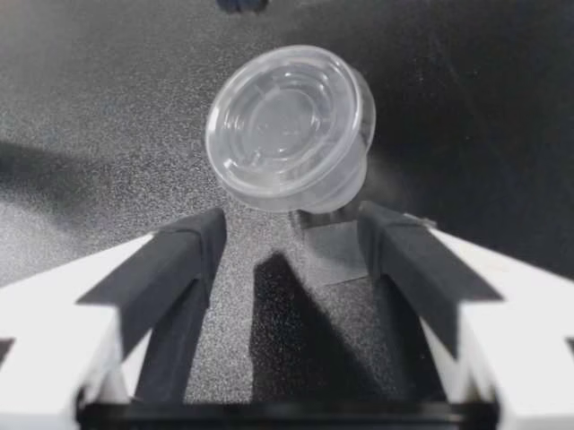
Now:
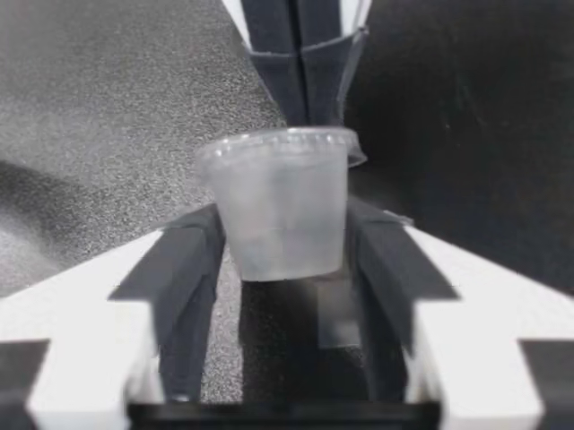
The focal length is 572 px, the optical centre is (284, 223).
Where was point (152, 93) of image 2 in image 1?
[153, 74]
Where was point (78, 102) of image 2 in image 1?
[86, 87]
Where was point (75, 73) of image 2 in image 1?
[83, 62]
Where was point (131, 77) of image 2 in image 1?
[134, 61]
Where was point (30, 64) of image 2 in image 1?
[43, 58]
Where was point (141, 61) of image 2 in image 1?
[142, 46]
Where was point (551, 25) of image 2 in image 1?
out of view
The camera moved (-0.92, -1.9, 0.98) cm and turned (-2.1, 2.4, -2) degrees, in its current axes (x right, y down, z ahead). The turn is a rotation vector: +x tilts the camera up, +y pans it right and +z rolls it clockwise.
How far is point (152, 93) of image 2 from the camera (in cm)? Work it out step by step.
Same point in image 1: (153, 74)
Lens distortion: small
Corrected for the turn = (153, 74) rotated by (2.1, -2.4, 2) degrees = (132, 45)
Shift in y = 45 - 93 = -48 px
Pixels from centre = 45 - 223 = -178 px
Depth = (focal length × move down - pixels from centre × move ahead) / shift = (572 × (-1.9) - (-178) × 0.98) / (-48) = (-1086.8 - (-174.44)) / (-48) = -912.36 / (-48) = 19.0 cm
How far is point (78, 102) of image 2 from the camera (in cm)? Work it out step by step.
Same point in image 1: (86, 87)
Lens distortion: small
Corrected for the turn = (86, 87) rotated by (2.1, -2.4, 2) degrees = (62, 55)
Shift in y = 55 - 102 = -47 px
Pixels from centre = 55 - 223 = -168 px
Depth = (focal length × move down - pixels from centre × move ahead) / shift = (572 × (-1.9) - (-168) × 0.98) / (-47) = (-1086.8 - (-164.64)) / (-47) = -922.16 / (-47) = 19.6 cm
